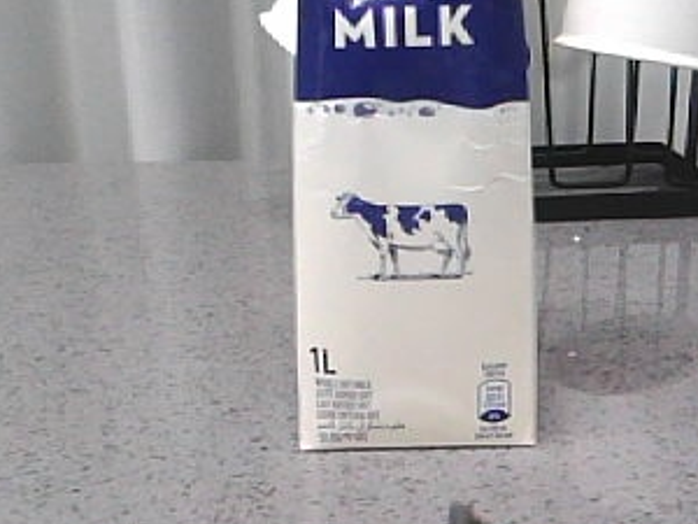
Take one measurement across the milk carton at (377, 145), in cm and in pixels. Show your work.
Physical size ~ 6.5 cm
Edge pixels: (294, 148), (529, 142)
Apparent size = sqrt((529 - 294)**2 + (148 - 142)**2) = 235 px
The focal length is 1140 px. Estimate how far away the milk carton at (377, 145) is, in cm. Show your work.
Distance from the camera = focal length * physical size / apparent size = 1140 * 6.5 / 235 = 31.5 cm
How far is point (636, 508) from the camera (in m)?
0.323
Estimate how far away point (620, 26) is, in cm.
54.7
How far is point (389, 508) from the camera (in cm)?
32.5
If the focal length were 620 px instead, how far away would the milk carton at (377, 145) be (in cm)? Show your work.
Distance from the camera = focal length * physical size / apparent size = 620 * 6.5 / 235 = 17.1 cm
